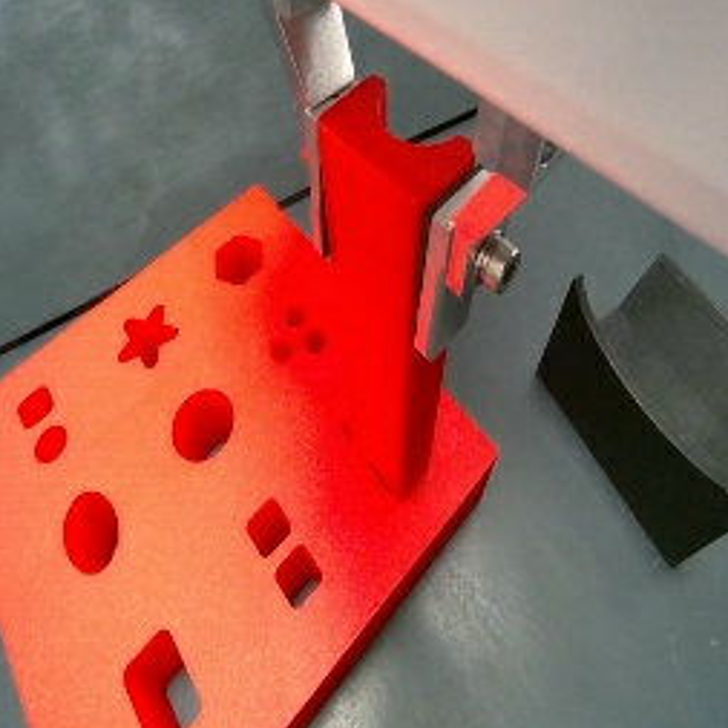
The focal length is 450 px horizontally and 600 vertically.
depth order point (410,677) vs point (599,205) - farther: Point (599,205)
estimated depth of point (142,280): 304 mm
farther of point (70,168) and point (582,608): Point (70,168)
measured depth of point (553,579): 263 mm
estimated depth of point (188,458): 267 mm
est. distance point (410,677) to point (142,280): 253 mm
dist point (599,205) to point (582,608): 261 mm
